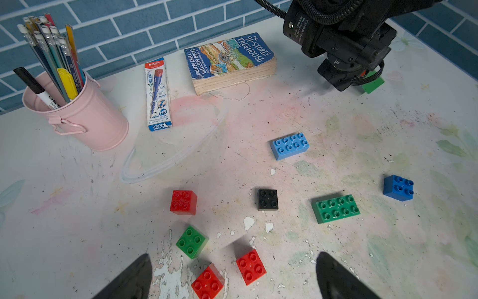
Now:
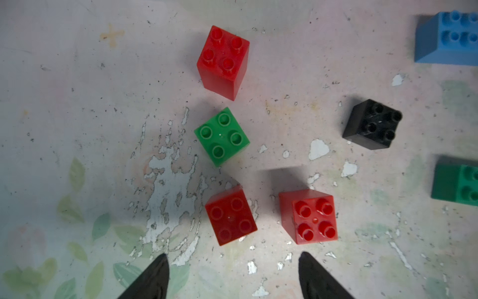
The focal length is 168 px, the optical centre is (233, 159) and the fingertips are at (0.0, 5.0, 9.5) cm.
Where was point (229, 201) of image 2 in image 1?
[202, 276]
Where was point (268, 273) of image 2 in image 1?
out of view
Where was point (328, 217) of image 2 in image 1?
[256, 261]
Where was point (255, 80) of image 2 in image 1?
[203, 199]
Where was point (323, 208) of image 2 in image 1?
[251, 258]
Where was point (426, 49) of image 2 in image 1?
[277, 155]
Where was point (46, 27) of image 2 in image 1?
[83, 217]
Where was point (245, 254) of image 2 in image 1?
out of view
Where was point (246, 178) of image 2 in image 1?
[214, 257]
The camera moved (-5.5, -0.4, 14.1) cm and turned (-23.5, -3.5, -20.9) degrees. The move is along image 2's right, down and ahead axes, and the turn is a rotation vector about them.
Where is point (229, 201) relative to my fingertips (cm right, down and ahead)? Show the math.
Match in image 1: (202, 276)
Lens distortion: small, but non-square pixels can throw off triangulation
Depth by eye ≈ 12.7 cm
Right of the camera ≈ -0.4 cm
Down from the camera ≈ 3.0 cm
Offset = (right, down, depth) - fingertips = (-0.4, 3.0, 12.7) - (0.0, 5.0, 9.5) = (-0.4, -2.0, 3.2) cm
If I closed now, would that point be between the fingertips? no
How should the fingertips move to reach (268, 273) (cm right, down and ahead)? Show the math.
Match in image 1: out of view, so can't triangulate
Depth by eye ≈ 16.3 cm
Right of the camera ≈ 3.4 cm
Down from the camera ≈ 10.3 cm
Offset = (right, down, depth) - fingertips = (3.4, 10.3, 16.3) - (0.0, 5.0, 9.5) = (3.4, 5.3, 6.8) cm
If I closed now, would that point be between the fingertips? no
